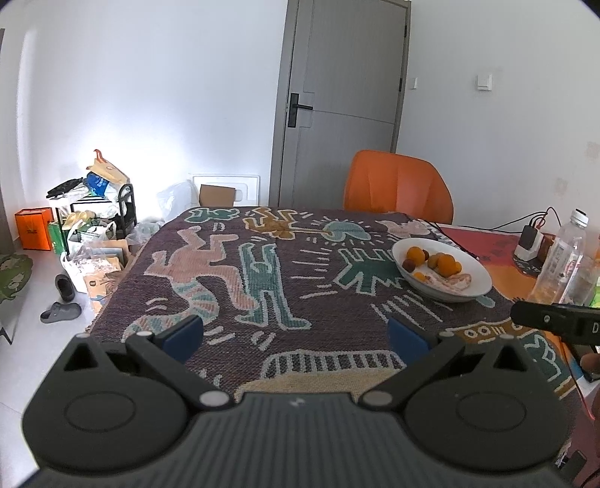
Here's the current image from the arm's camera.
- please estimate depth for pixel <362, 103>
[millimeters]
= 1695
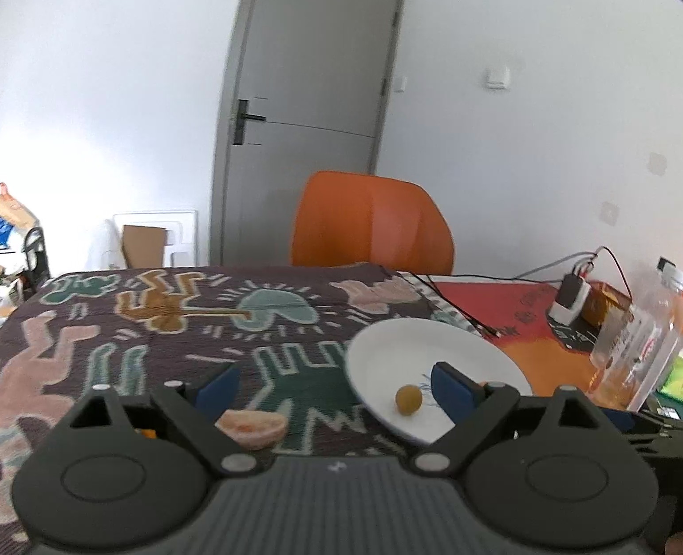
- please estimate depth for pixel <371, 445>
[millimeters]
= 257
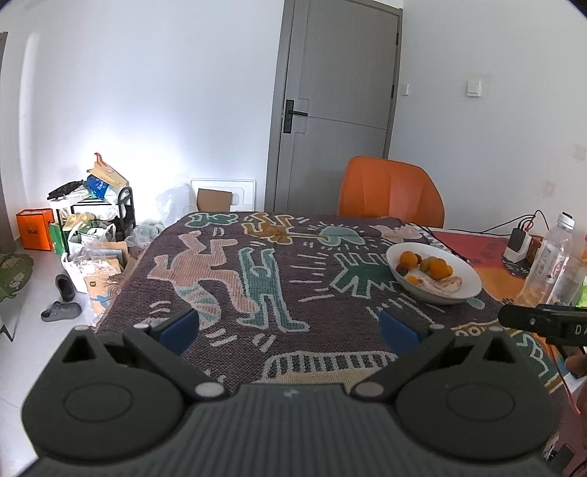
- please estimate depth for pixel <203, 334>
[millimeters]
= 317
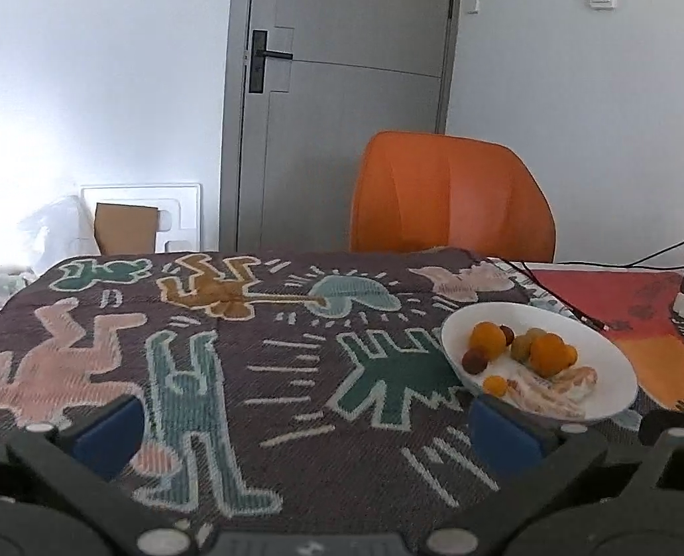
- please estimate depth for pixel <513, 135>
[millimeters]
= 1517
